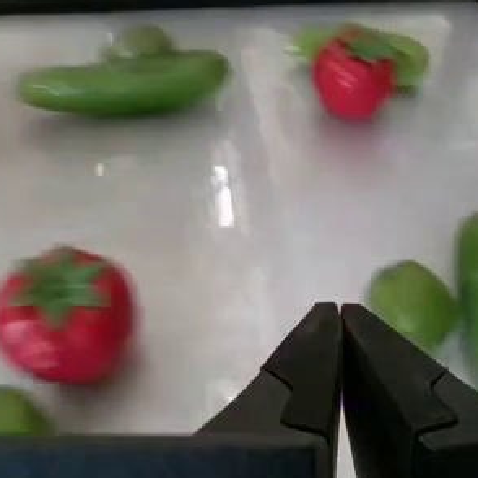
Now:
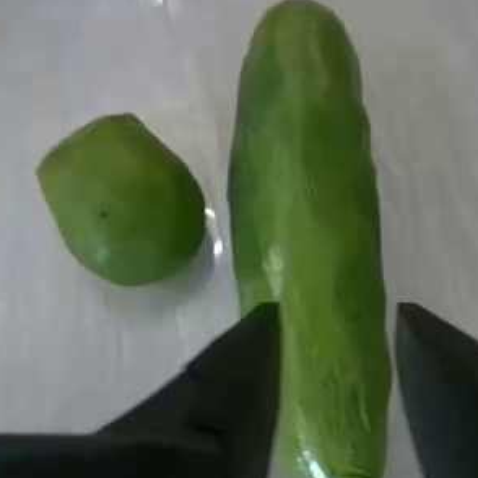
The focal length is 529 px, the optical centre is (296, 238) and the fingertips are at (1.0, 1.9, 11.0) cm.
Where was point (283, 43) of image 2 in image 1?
out of view
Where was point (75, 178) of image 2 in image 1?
[399, 287]
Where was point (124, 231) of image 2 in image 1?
[426, 316]
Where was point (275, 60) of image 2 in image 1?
out of view
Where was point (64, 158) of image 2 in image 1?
[390, 279]
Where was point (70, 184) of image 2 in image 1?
[397, 290]
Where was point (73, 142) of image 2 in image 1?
[393, 272]
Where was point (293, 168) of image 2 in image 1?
out of view
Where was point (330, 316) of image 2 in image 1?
out of view
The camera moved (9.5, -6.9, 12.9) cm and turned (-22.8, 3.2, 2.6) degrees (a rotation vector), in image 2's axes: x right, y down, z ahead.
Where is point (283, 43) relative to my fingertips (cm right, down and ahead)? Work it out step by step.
In image 1: out of view, so can't triangulate
Depth by eye ≈ 15.1 cm
Right of the camera = (x - centre x) · depth / focal length = (283 - 296) · 15.1 / 529 = -0.4 cm
Down from the camera = (y - centre y) · depth / focal length = (43 - 238) · 15.1 / 529 = -5.6 cm
Offset = (right, down, depth) - fingertips = (-0.4, -5.6, 15.1) - (1.0, 1.9, 11.0) = (-1.4, -7.5, 4.1) cm
Would the fingertips close on that exact spot? no
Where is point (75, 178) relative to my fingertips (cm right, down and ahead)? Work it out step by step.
In image 1: (399, 287)
Lens distortion: small
With the camera's turn undone = (399, 287) rotated by (22.8, -3.2, -2.6) degrees = (369, 67)
Parallax in x = 369 - 75 = 294 px
Pixels from centre = 369 - 296 = 73 px
Depth = (focal length · move right - pixels from centre · move ahead) / parallax = (529 · 9.5 - 73 · 12.9) / 294 = (5025.5 - 941.7) / 294 = 4083.8 / 294 = 13.9 cm
Right of the camera = (x - centre x) · depth / focal length = (75 - 296) · 13.9 / 529 = -5.8 cm
Down from the camera = (y - centre y) · depth / focal length = (178 - 238) · 13.9 / 529 = -1.6 cm
Offset = (right, down, depth) - fingertips = (-5.8, -1.6, 13.9) - (1.0, 1.9, 11.0) = (-6.8, -3.5, 2.9) cm
Would the fingertips close on that exact spot? no
